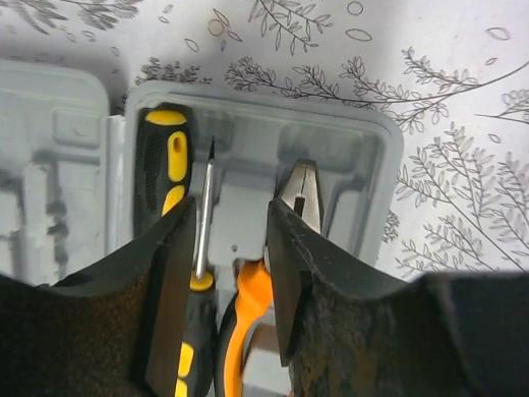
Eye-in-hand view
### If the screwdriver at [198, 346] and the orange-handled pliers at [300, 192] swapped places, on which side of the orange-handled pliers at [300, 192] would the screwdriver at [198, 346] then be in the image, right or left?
Right

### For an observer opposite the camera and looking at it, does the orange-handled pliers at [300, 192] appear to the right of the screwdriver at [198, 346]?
No

